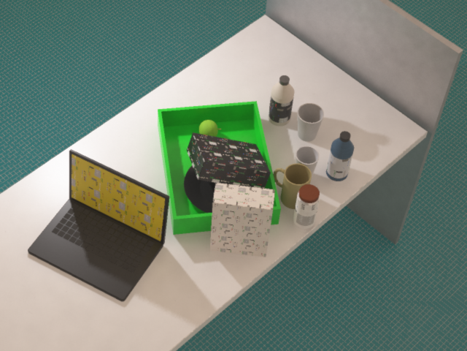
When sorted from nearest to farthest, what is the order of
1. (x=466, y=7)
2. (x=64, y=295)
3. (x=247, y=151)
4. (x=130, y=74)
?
(x=64, y=295) < (x=247, y=151) < (x=130, y=74) < (x=466, y=7)

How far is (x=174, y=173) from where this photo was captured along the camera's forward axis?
9.345 ft

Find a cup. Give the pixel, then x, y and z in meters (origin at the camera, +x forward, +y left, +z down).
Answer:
(309,121), at (2.962, -0.229, -0.165)

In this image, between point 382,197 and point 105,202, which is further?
point 382,197

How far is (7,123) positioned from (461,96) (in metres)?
1.813

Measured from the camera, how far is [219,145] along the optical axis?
108.67 inches

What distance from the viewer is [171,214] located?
8.859 ft

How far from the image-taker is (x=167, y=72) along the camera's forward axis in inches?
155.84

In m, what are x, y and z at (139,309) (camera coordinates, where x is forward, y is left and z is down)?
(2.574, 0.249, 0.353)

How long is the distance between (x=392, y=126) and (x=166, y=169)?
28.80 inches

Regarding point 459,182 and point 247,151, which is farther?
point 459,182

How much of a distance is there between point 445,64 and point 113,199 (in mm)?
1021

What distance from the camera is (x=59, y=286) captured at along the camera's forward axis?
260.4cm

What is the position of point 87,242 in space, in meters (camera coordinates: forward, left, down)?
(2.677, 0.401, 0.183)

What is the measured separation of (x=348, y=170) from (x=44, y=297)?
0.940 metres

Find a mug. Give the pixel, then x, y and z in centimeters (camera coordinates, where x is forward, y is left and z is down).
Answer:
[292,183], at (282.1, -17.2, 2.2)

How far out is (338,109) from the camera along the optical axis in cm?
303.8

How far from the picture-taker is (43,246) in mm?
2662

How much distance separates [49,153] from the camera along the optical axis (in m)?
3.675
